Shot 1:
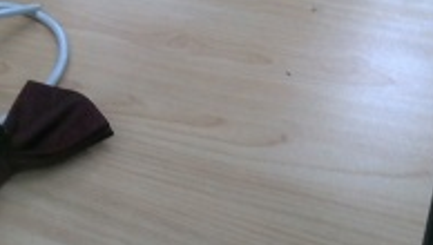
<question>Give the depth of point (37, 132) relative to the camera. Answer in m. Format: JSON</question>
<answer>{"estimate_m": 0.221}</answer>
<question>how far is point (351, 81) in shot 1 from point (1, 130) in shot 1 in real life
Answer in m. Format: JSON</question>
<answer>{"estimate_m": 0.186}</answer>
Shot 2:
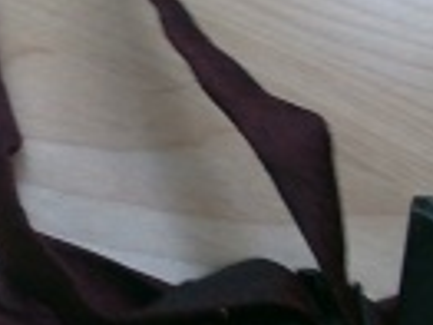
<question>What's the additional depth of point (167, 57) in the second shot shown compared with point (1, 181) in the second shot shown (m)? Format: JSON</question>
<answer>{"estimate_m": 0.024}</answer>
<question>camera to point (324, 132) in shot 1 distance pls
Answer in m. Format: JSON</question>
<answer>{"estimate_m": 0.251}</answer>
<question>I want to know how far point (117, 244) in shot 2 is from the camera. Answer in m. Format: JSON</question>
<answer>{"estimate_m": 0.158}</answer>
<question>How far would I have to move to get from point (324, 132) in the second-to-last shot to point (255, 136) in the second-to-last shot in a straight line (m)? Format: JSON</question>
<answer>{"estimate_m": 0.034}</answer>
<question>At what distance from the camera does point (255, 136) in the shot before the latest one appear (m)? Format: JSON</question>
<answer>{"estimate_m": 0.247}</answer>
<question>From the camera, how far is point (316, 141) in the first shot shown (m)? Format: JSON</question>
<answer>{"estimate_m": 0.247}</answer>
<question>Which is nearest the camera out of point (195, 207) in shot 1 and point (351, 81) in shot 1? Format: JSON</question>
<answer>{"estimate": "point (195, 207) in shot 1"}</answer>
